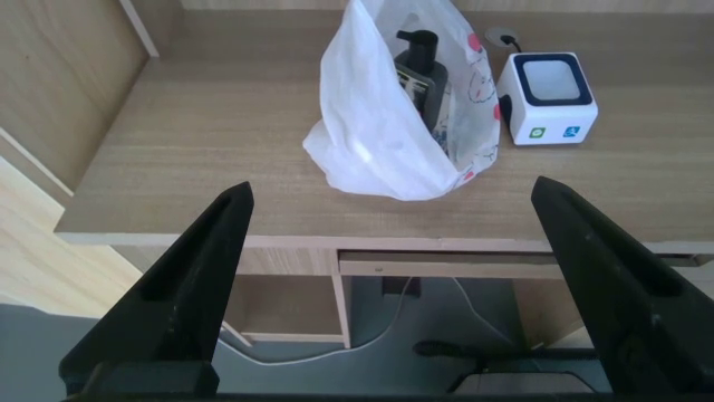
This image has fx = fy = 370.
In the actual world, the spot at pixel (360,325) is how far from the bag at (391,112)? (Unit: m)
0.810 metres
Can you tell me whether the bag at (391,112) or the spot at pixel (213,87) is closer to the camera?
the bag at (391,112)
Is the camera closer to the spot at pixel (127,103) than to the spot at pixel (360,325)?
yes
